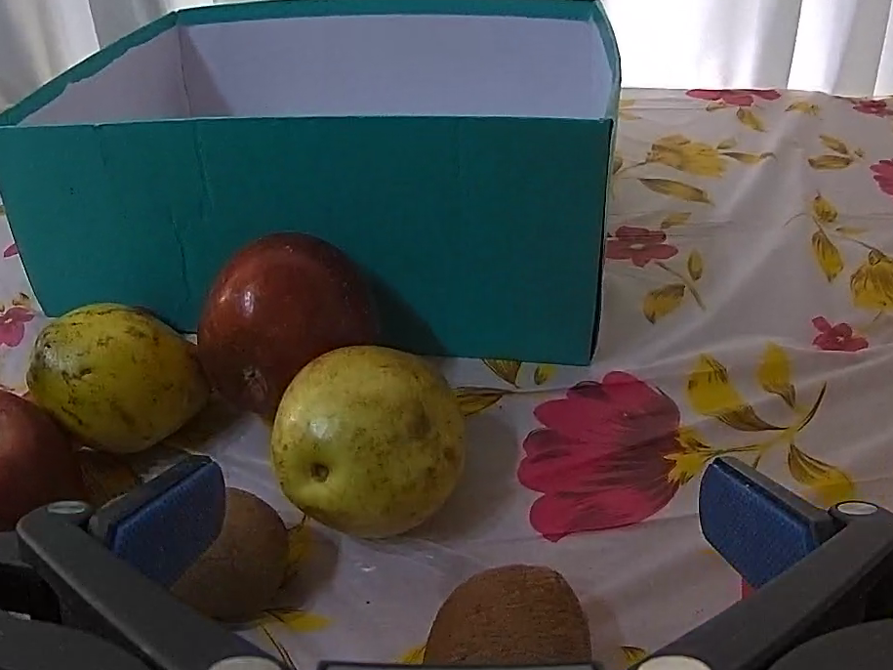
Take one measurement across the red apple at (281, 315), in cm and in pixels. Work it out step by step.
Physical size ~ 7.2 cm
Endpoints: (205, 370), (355, 263)
Size in the image = sqrt((355 - 205)**2 + (370 - 263)**2) = 184 px
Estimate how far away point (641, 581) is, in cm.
22.0
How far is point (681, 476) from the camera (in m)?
0.26
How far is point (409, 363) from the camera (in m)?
0.23
